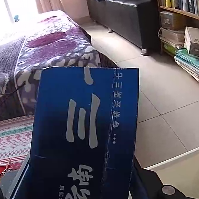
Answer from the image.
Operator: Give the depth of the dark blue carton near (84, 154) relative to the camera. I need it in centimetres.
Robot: 8.7 cm
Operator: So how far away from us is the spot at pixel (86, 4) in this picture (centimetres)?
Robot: 224.5 cm
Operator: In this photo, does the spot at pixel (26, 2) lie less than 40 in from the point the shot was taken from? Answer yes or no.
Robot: No
